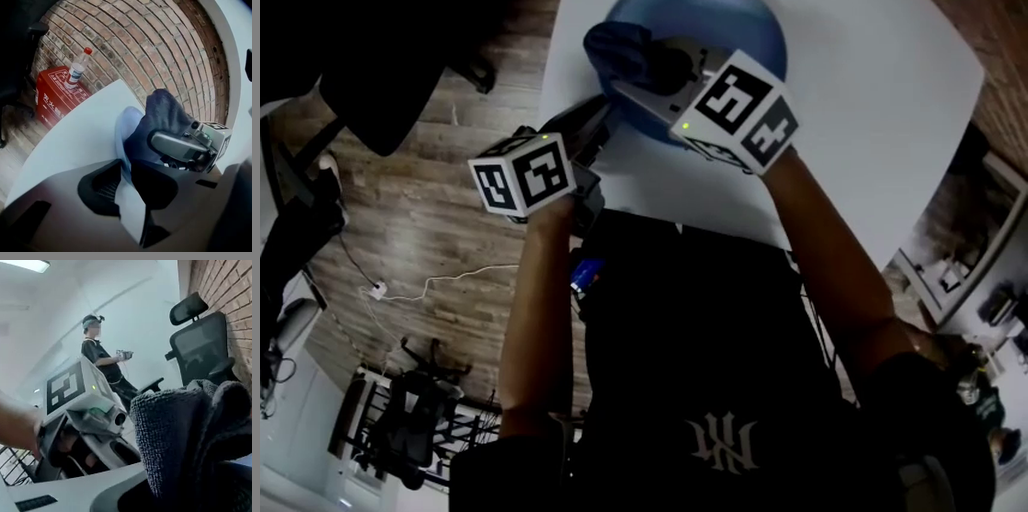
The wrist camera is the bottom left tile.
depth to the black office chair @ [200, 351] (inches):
34.1
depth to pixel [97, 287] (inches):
90.4
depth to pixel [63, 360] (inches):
118.4
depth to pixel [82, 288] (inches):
94.0
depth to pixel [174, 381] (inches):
93.2
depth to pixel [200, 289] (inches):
38.9
